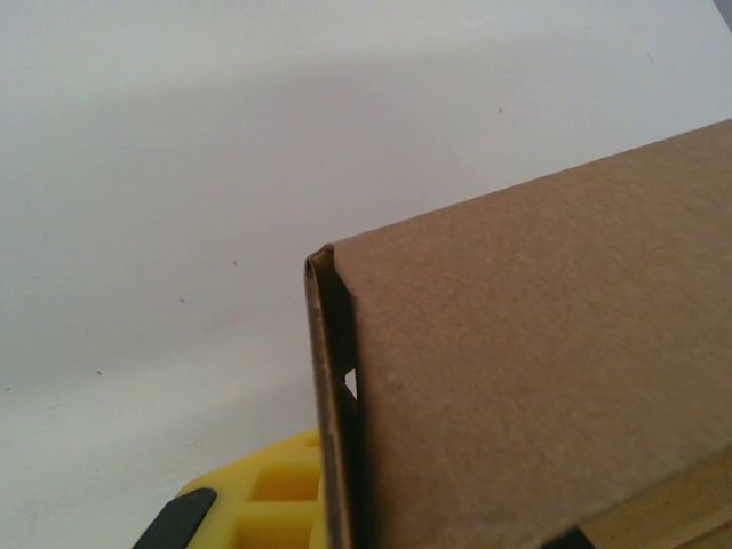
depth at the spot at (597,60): 0.394 m
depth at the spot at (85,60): 0.241 m
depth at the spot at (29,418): 0.186 m
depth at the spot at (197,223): 0.234 m
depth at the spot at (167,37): 0.261 m
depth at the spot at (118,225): 0.221 m
